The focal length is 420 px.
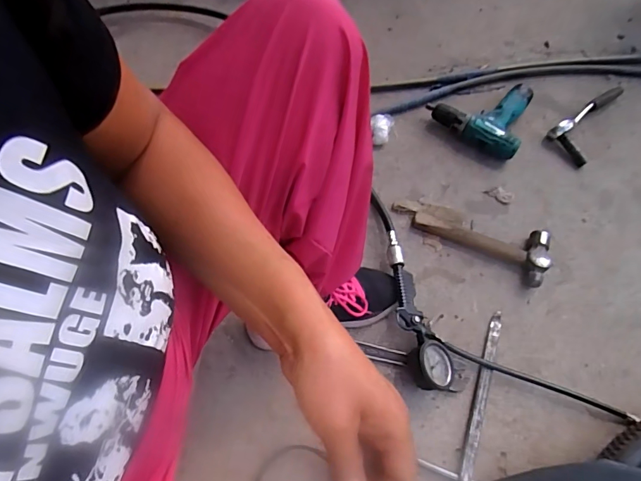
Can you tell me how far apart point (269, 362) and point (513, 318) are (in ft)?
1.396

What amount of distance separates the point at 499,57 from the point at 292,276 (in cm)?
95.0

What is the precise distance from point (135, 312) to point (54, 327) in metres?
0.042

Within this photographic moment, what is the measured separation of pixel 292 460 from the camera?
62.0cm

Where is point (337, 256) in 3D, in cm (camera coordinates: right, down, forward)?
(2.1, 1.9, 52.5)

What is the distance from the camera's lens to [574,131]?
2.952 ft

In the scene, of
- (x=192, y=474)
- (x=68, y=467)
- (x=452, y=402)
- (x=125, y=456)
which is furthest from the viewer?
(x=452, y=402)

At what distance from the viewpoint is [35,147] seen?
17.6 centimetres

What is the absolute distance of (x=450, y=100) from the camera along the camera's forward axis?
3.049 ft

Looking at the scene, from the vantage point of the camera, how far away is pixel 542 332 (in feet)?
2.400

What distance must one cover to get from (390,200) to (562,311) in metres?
0.364

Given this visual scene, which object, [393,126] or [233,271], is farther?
[393,126]

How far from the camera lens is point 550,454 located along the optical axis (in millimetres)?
657

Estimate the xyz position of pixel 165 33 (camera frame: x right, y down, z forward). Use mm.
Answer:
(-359, -478, 982)

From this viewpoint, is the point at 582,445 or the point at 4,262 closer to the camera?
the point at 4,262

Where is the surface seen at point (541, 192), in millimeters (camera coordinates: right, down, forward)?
(442, -97, 846)

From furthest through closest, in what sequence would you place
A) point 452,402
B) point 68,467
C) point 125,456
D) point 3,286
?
point 452,402 → point 125,456 → point 68,467 → point 3,286

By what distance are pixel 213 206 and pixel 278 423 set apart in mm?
449

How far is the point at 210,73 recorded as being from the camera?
372mm

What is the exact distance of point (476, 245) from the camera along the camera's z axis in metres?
0.782

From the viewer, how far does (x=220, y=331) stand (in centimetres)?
70.1

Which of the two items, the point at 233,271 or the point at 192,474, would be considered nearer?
the point at 233,271

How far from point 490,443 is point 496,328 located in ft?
0.599
